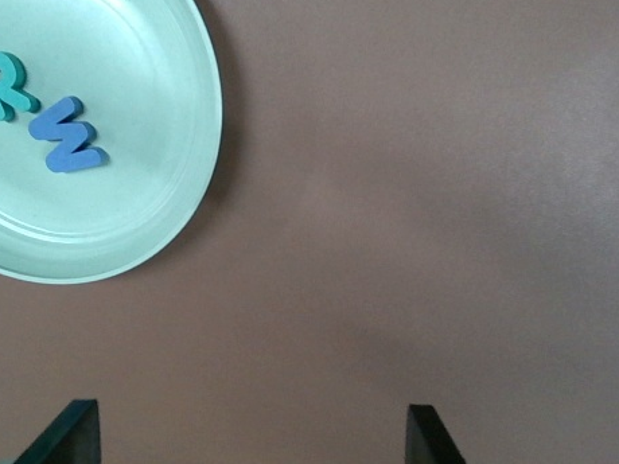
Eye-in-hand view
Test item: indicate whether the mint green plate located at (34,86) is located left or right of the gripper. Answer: left
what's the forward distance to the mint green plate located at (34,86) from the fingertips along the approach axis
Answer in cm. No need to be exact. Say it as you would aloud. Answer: thirteen centimetres
